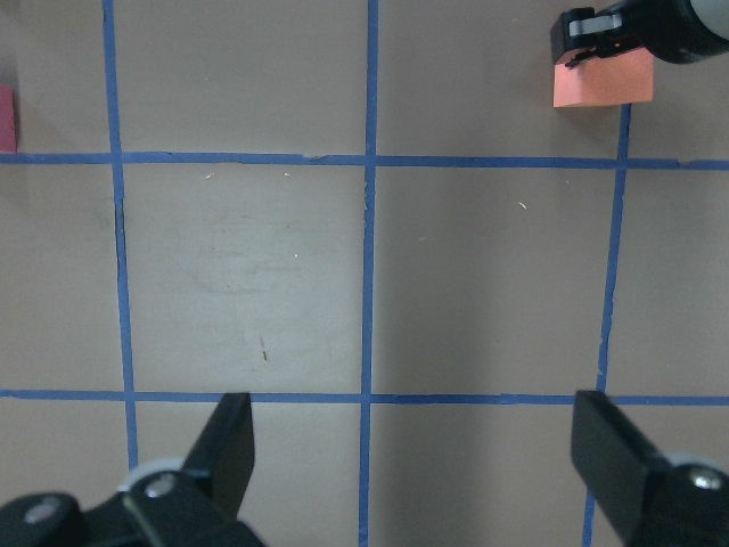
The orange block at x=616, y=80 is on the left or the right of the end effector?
right
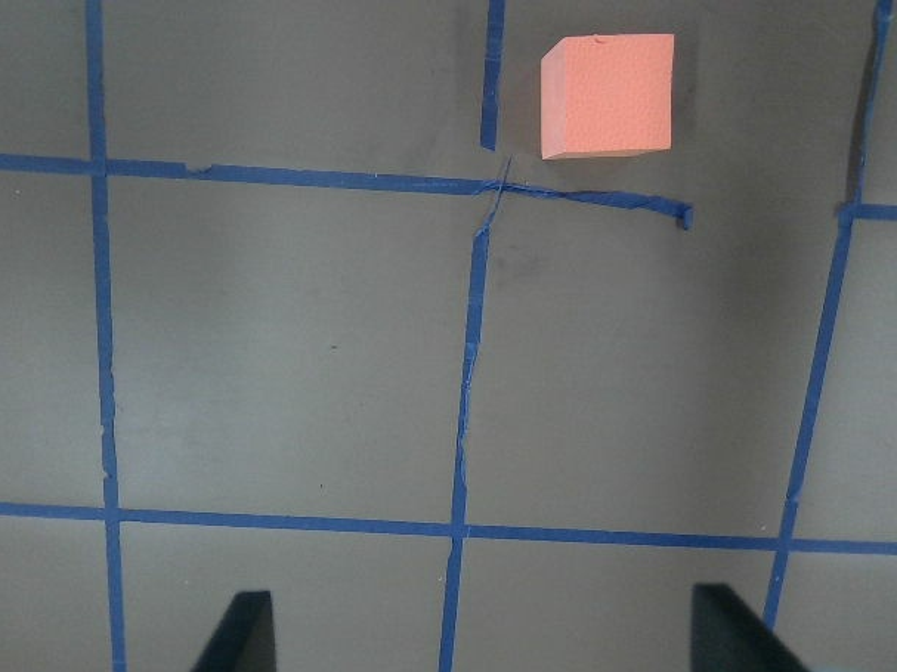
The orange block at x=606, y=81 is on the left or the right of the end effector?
right
